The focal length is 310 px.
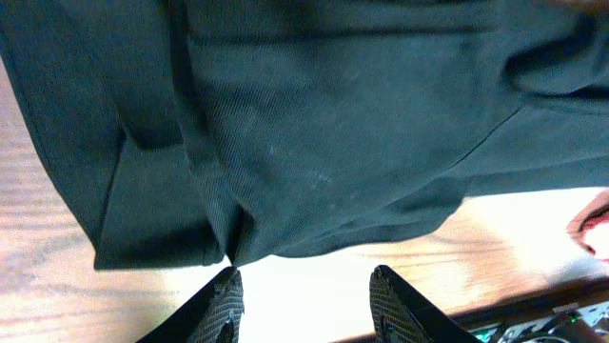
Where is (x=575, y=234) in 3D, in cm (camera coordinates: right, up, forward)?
(31.1, -7.3, 35.5)

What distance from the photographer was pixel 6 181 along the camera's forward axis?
15.7 centimetres

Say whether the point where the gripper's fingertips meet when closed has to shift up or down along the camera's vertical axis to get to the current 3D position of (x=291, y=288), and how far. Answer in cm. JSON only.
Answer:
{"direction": "down", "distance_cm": 6.6}

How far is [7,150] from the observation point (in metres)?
0.149

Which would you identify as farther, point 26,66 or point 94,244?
point 94,244

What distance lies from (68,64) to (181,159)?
0.066 meters

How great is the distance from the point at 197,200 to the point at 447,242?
0.232 metres

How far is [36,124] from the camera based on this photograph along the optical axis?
145 mm

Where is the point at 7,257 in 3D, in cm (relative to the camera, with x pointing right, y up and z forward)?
(-17.5, -5.0, 17.9)

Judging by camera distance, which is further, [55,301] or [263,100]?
[55,301]

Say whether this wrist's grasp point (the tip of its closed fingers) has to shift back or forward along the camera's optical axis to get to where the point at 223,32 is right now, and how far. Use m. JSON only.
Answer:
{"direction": "forward", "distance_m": 0.046}

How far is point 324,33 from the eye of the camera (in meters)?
0.150

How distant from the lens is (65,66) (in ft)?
0.450

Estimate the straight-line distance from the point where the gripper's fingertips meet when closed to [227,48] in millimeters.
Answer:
109

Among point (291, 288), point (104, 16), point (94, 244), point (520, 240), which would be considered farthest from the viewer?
point (520, 240)

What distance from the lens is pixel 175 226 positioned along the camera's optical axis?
0.643 ft

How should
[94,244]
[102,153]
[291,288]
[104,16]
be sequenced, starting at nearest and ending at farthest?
[104,16] → [102,153] → [94,244] → [291,288]

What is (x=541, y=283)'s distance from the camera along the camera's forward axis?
40.6 cm

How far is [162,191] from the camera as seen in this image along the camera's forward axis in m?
0.180

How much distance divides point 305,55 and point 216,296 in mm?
119

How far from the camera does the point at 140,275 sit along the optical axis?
213 mm

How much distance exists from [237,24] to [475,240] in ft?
0.954

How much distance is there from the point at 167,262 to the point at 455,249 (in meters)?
0.258

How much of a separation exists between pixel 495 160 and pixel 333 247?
13.4 cm

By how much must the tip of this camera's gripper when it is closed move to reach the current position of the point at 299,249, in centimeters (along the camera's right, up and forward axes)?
(-0.5, -2.4, 13.8)

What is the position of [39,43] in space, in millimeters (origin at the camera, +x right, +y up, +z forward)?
(-114, 55, 130)

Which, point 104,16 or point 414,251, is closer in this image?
point 104,16
